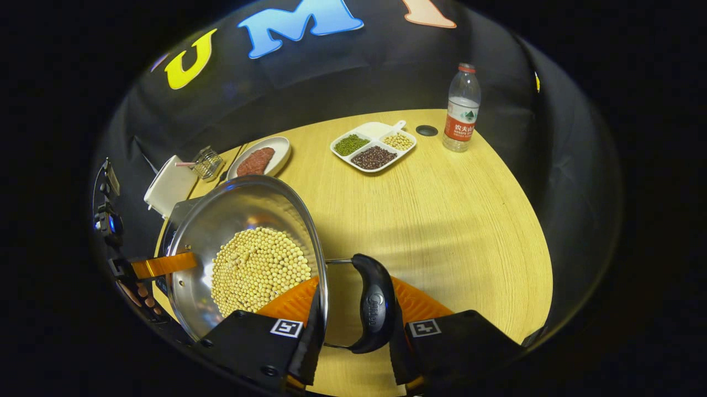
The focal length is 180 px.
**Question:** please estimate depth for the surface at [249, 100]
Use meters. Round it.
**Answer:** Roughly 0.42 m from the viewpoint.

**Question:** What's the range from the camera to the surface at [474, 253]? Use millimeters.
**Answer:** I'd estimate 197 mm.

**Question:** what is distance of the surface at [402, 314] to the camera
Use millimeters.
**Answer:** Depth: 80 mm.

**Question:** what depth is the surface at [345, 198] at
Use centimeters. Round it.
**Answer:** About 30 cm.

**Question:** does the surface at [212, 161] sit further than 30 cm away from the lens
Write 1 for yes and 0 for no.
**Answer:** 1

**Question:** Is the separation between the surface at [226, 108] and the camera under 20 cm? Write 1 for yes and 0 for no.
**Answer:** 0

